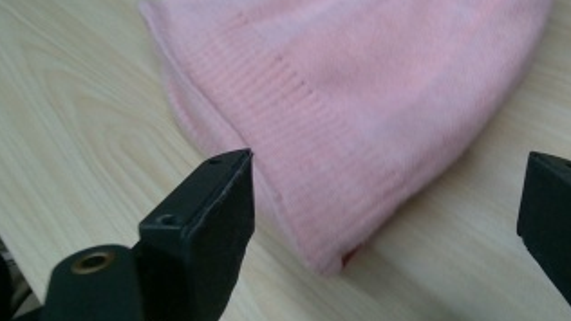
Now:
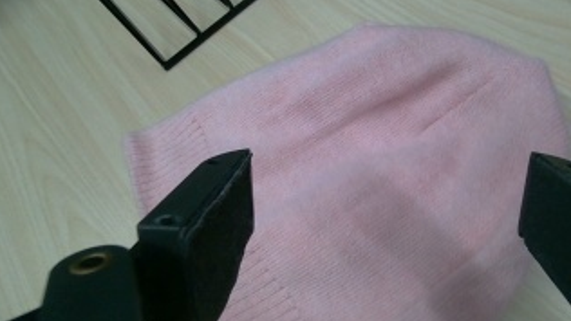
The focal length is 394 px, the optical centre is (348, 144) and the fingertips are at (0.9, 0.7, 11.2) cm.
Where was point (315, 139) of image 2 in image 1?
out of view
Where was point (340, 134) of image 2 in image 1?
out of view
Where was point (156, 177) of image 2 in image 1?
[174, 25]
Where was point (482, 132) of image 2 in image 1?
out of view
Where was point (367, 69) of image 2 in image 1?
out of view
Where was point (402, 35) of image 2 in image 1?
out of view
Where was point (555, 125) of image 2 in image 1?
out of view
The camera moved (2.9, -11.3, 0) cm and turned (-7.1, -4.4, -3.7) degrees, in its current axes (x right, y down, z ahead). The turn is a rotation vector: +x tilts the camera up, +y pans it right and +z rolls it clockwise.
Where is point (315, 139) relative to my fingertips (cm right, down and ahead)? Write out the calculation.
In image 1: out of view, so can't triangulate
Estimated depth ≈ 19.9 cm
Right of the camera = (x − centre x) × depth / focal length = (315 − 348) × 19.9 / 394 = -1.7 cm
Down from the camera = (y − centre y) × depth / focal length = (139 − 144) × 19.9 / 394 = -0.3 cm
Offset = (right, down, depth) − fingertips = (-1.7, -0.3, 19.9) − (0.9, 0.7, 11.2) = (-2.6, -1.0, 8.7) cm
Would closing now pinch that exact spot? no
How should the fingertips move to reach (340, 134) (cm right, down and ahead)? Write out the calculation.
In image 1: out of view, so can't triangulate
Estimated depth ≈ 19.8 cm
Right of the camera = (x − centre x) × depth / focal length = (340 − 348) × 19.8 / 394 = -0.4 cm
Down from the camera = (y − centre y) × depth / focal length = (134 − 144) × 19.8 / 394 = -0.5 cm
Offset = (right, down, depth) − fingertips = (-0.4, -0.5, 19.8) − (0.9, 0.7, 11.2) = (-1.3, -1.2, 8.6) cm
Would closing now pinch that exact spot? no
